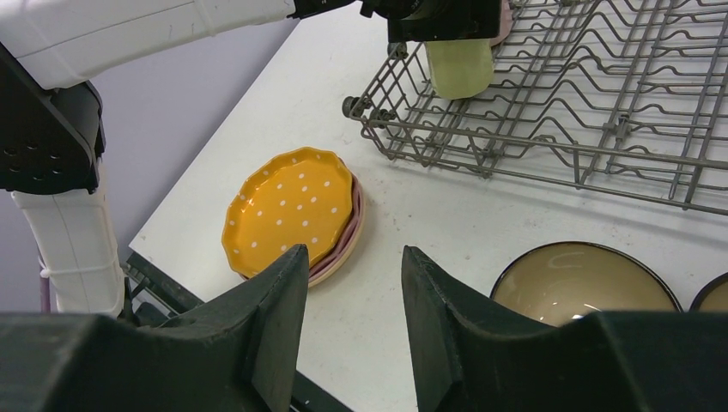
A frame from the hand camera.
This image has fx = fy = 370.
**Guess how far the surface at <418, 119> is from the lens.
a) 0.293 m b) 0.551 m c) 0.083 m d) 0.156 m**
b)

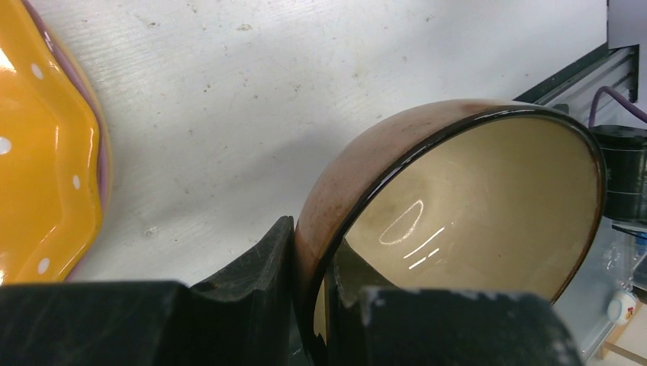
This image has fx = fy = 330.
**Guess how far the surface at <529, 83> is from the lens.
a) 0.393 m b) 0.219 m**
a)

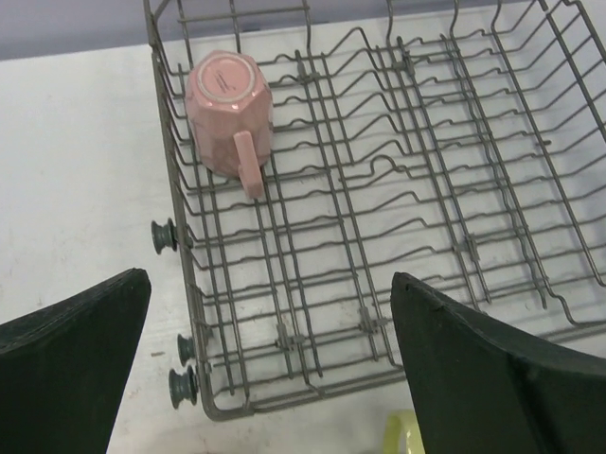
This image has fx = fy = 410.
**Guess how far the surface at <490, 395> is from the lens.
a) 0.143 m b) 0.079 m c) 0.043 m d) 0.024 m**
b)

